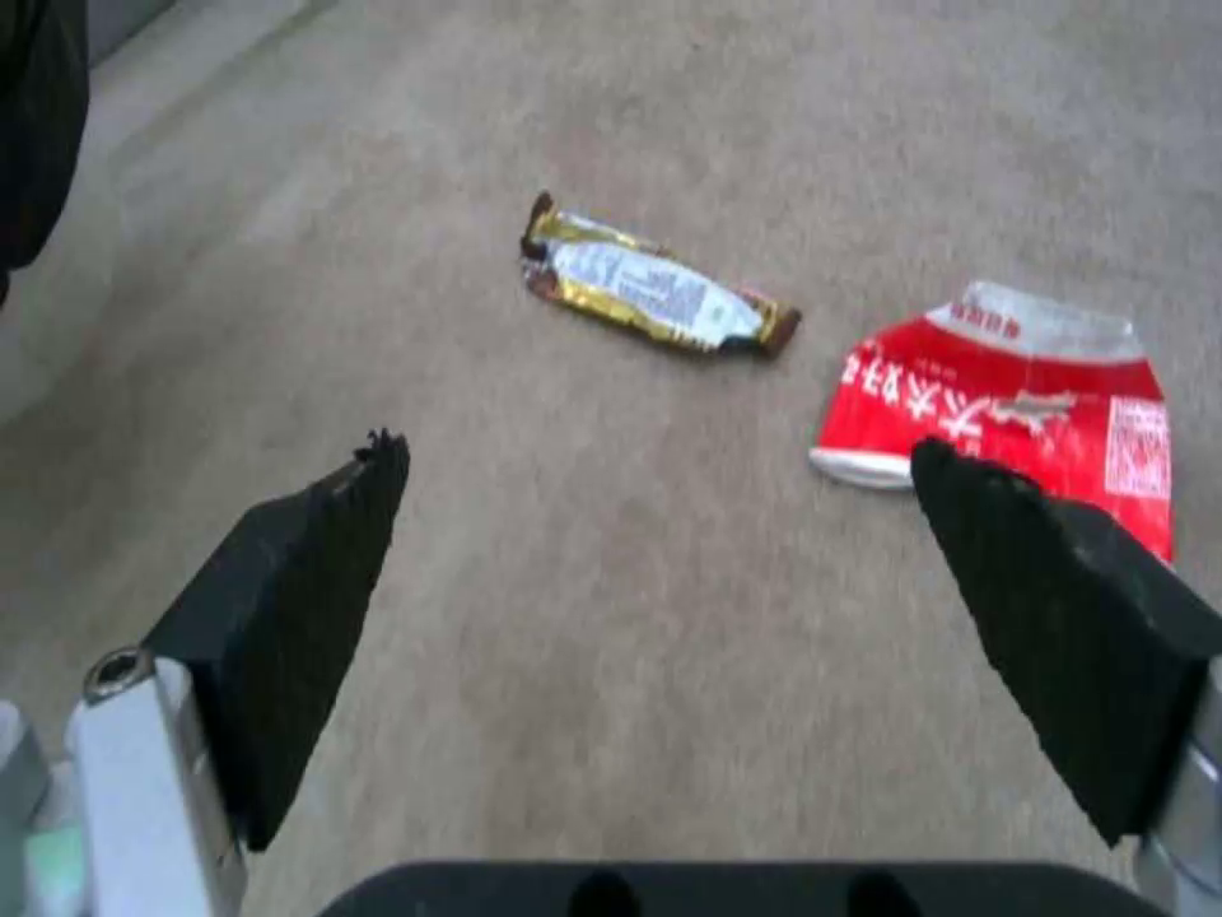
In the real world, the longest dimension of the wrapper is about 0.195 m.
